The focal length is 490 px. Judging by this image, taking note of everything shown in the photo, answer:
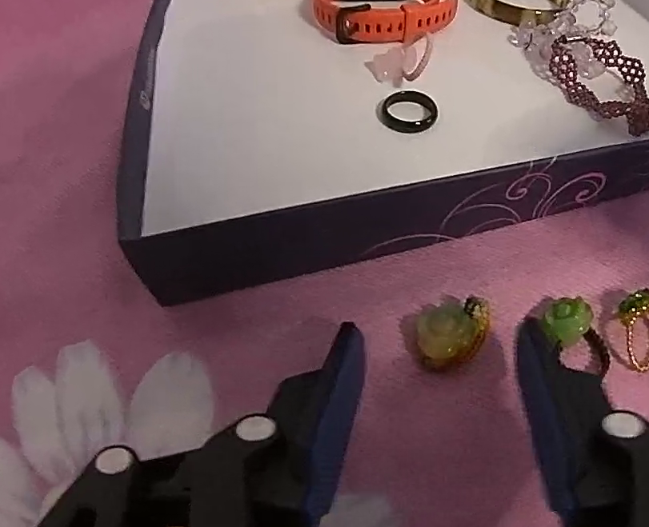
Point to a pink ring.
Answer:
(400, 61)

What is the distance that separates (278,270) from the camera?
0.144m

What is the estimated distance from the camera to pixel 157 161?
179 millimetres

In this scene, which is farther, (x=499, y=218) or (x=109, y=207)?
(x=109, y=207)

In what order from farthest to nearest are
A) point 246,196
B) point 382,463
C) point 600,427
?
point 246,196
point 382,463
point 600,427

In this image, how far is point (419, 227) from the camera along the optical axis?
5.59 inches

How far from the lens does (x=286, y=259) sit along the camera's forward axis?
0.460ft

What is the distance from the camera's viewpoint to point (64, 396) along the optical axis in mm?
131

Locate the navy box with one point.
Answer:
[436,229]

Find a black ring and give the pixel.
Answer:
[408, 113]

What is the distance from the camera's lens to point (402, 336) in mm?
136

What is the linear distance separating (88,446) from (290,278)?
0.265 feet

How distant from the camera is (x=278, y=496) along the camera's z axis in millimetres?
74

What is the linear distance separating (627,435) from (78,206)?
18.6 cm

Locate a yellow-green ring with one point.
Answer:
[452, 333]

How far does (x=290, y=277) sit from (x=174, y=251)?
1.47 inches

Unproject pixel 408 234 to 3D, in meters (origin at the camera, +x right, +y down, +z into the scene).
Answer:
(0.025, -0.009, 0.144)

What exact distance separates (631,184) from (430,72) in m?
0.101

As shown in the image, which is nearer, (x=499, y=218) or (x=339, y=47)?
(x=499, y=218)

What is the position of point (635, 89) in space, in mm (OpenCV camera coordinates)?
(142, -80, 184)

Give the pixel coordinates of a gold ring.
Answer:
(636, 325)

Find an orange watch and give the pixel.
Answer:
(376, 1)

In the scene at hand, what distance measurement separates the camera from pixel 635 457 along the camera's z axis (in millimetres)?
61
